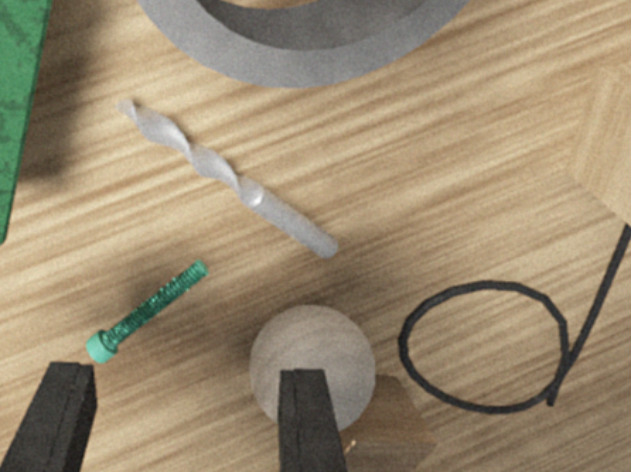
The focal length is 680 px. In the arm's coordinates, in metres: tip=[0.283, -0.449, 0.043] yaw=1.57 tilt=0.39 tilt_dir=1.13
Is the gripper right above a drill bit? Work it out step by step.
Drill bit: pixel (224, 173)
Going straight down, the gripper lands at: (114, 164)
Offset right in the picture ~ 0.029 m
Offset up in the picture ~ -0.005 m
Picture right, in the arm's axes = (cos(yaw), sin(yaw)) = (cos(1.57), sin(1.57)) = (0.001, 1.000)
Picture up, in the arm's axes = (-sin(yaw), cos(yaw)) = (-1.000, 0.001)
Move = offset right * picture right + offset up * picture up = 0.029 * (0.001, 1.000) + (-0.005) * (-1.000, 0.001) = (0.005, 0.029) m
Goal = tip + move = (0.283, -0.449) + (0.005, 0.029) = (0.288, -0.420) m
Length of the move = sqrt(0.005**2 + 0.029**2) = 0.029 m
Lined up (within 0.02 m)? 0.029 >= 0.02, so no
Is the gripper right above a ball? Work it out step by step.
Ball: pixel (314, 348)
Going straight down, the gripper lands at: (114, 164)
Offset right in the picture ~ 0.052 m
Offset up in the picture ~ -0.064 m
Picture right, in the arm's axes = (cos(yaw), sin(yaw)) = (cos(1.57), sin(1.57)) = (0.001, 1.000)
Picture up, in the arm's axes = (-sin(yaw), cos(yaw)) = (-1.000, 0.001)
Move = offset right * picture right + offset up * picture up = 0.052 * (0.001, 1.000) + (-0.064) * (-1.000, 0.001) = (0.064, 0.052) m
Goal = tip + move = (0.283, -0.449) + (0.064, 0.052) = (0.347, -0.397) m
Length of the move = sqrt(0.064**2 + 0.052**2) = 0.082 m
Lined up (within 0.02 m)? 0.082 >= 0.02, so no
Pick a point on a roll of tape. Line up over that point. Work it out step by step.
Roll of tape: pixel (344, 20)
Going straight down, the gripper lands at: (114, 164)
Offset right in the picture ~ 0.057 m
Offset up in the picture ~ 0.040 m
Picture right, in the arm's axes = (cos(yaw), sin(yaw)) = (cos(1.57), sin(1.57)) = (0.001, 1.000)
Picture up, in the arm's axes = (-sin(yaw), cos(yaw)) = (-1.000, 0.001)
Move = offset right * picture right + offset up * picture up = 0.057 * (0.001, 1.000) + 0.040 * (-1.000, 0.001) = (-0.040, 0.057) m
Goal = tip + move = (0.283, -0.449) + (-0.040, 0.057) = (0.243, -0.392) m
Length of the move = sqrt((-0.040)**2 + 0.057**2) = 0.070 m
Lined up before moving (within 0.02 m)? 0.070 >= 0.02, so no
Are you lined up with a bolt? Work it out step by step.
Bolt: pixel (140, 314)
Going straight down, the gripper lands at: (114, 164)
Offset right in the picture ~ 0.001 m
Offset up in the picture ~ -0.054 m
Picture right, in the arm's axes = (cos(yaw), sin(yaw)) = (cos(1.57), sin(1.57)) = (0.001, 1.000)
Picture up, in the arm's axes = (-sin(yaw), cos(yaw)) = (-1.000, 0.001)
Move = offset right * picture right + offset up * picture up = 0.001 * (0.001, 1.000) + (-0.054) * (-1.000, 0.001) = (0.054, 0.001) m
Goal = tip + move = (0.283, -0.449) + (0.054, 0.001) = (0.337, -0.448) m
Length of the move = sqrt(0.054**2 + 0.001**2) = 0.054 m
Lined up (within 0.02 m)? 0.054 >= 0.02, so no
